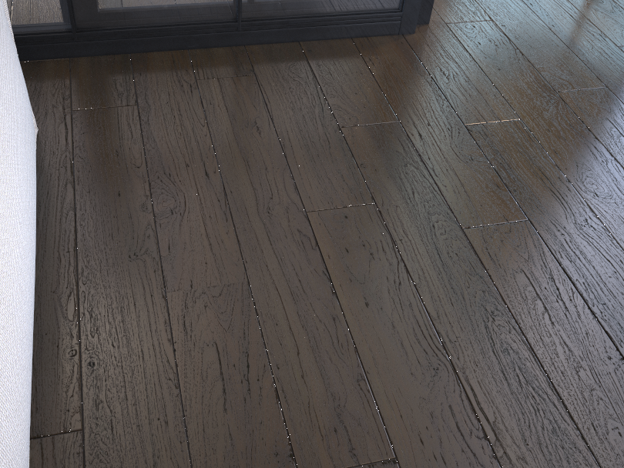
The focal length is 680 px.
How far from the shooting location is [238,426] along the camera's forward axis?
3.41ft

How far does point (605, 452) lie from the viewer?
3.49 feet

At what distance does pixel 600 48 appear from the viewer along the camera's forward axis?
1.96 meters

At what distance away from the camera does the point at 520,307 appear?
126cm

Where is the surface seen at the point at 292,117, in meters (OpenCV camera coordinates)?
(-0.05, -0.28, 1.61)

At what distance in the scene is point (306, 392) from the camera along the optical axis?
43.0 inches

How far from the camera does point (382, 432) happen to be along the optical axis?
105 centimetres

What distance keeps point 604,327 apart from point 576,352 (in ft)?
0.29

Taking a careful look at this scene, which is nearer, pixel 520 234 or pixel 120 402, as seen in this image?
pixel 120 402

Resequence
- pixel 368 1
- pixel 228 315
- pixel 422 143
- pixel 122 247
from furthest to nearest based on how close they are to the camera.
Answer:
1. pixel 368 1
2. pixel 422 143
3. pixel 122 247
4. pixel 228 315

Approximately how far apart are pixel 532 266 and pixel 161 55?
3.46ft

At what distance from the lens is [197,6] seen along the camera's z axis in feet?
5.65

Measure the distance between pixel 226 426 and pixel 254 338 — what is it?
171 mm

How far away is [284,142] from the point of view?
5.06 feet

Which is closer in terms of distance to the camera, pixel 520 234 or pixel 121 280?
pixel 121 280

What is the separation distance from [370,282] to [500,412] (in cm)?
32

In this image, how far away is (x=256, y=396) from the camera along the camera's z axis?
3.54 feet

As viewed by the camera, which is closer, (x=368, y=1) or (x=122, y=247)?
(x=122, y=247)

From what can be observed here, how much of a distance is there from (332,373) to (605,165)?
871mm

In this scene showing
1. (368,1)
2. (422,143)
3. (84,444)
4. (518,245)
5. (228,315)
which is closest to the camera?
(84,444)

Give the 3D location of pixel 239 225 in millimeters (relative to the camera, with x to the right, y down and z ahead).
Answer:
(-144, -16, 1343)

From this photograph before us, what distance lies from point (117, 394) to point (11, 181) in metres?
0.36

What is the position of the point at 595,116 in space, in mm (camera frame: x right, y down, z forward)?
(699, -290, 1715)
